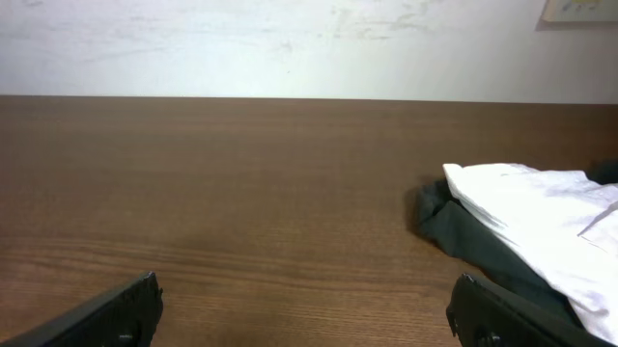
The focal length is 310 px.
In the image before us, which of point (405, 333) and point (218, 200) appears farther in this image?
point (218, 200)

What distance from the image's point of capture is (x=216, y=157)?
1.474 feet

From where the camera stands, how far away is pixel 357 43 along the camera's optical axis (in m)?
0.56

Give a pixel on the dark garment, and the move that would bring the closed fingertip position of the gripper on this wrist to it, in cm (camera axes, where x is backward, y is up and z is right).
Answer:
(464, 236), offset (-20.7, -2.8, 15.4)

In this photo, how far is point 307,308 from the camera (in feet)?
0.85

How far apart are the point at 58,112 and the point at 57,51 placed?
0.408 ft

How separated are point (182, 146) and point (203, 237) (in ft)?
0.67

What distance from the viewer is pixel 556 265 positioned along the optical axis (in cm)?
26.9

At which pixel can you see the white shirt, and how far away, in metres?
(540, 212), 0.322 metres

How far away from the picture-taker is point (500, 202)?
334 mm

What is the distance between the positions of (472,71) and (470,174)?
0.985ft

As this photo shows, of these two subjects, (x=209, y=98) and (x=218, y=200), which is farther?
(x=209, y=98)

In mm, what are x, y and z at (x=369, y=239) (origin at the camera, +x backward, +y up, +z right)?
(-319, -69, 64)

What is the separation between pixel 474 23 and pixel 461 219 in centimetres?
38.9

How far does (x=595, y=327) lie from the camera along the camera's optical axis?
23.0 centimetres

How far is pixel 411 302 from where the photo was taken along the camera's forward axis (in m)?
0.26

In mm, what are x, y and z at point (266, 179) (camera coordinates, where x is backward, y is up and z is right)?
(-405, -10, -51)

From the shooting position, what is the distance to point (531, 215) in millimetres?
321

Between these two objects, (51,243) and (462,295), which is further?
(51,243)
